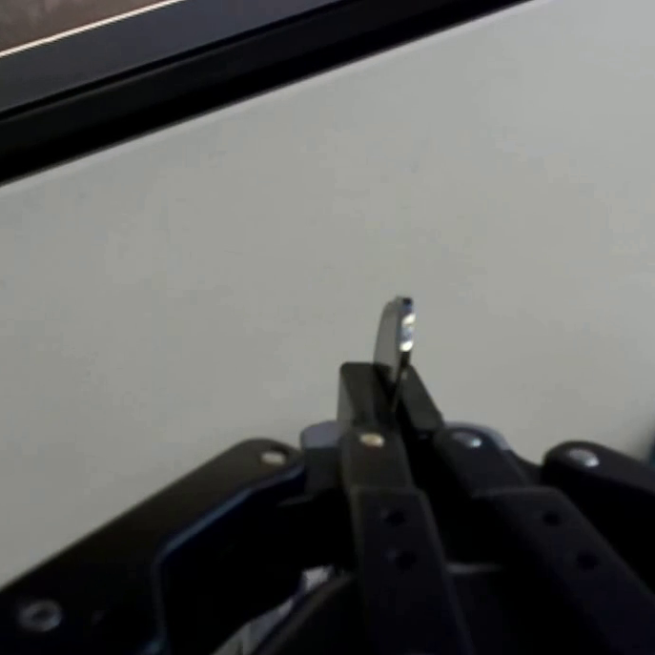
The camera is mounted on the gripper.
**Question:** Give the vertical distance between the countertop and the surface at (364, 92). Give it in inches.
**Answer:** ~0.0 inches.

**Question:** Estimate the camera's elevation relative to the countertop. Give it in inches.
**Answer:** ~8.8 inches.

